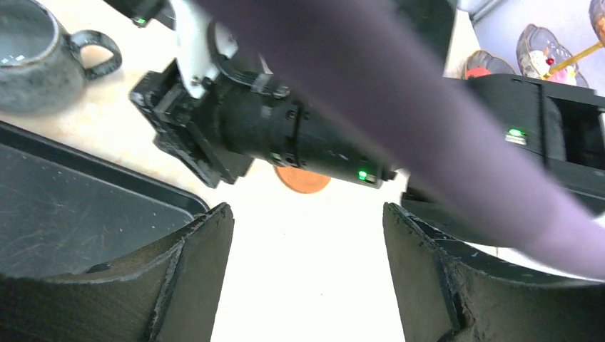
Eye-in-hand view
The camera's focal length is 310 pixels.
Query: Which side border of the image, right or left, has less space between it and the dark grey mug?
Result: Left.
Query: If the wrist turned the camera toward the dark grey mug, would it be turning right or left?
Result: Left.
